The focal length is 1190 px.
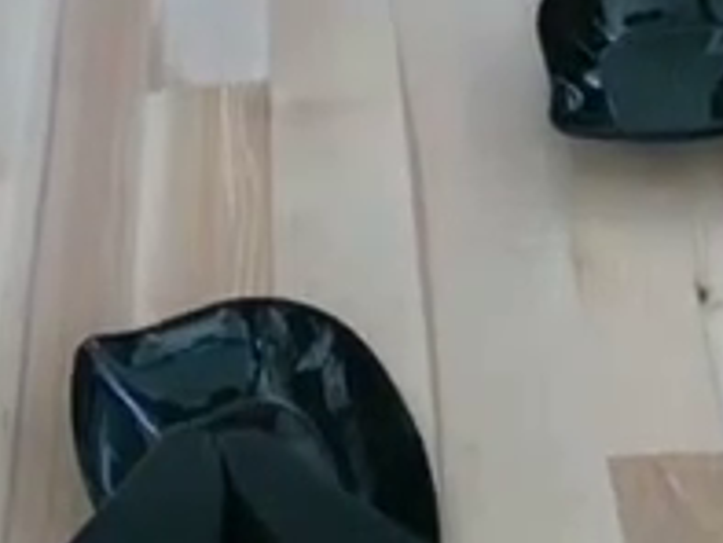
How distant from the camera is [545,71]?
16.38 inches

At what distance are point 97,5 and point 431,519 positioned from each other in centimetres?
24.5

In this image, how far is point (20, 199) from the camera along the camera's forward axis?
39.2 centimetres

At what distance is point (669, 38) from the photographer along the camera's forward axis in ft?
1.286

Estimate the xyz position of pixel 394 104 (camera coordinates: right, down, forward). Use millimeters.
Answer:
(9, -56, 410)

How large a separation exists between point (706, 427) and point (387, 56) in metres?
0.164

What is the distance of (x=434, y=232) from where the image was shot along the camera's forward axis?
0.380 meters

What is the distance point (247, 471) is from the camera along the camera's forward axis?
96 mm

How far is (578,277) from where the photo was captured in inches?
14.56

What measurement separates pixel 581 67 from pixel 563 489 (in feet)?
0.435

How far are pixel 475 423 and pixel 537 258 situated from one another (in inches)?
2.31

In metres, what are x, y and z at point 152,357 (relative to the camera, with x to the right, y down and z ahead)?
(-0.059, 0.024, 0.328)

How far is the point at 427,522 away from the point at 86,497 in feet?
0.318

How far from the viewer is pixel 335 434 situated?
1.036 ft

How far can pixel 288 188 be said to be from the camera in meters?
0.392

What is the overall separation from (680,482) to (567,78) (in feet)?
0.416

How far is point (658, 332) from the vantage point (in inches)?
14.13

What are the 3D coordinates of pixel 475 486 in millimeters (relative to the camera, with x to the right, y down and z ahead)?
(29, 58, 332)
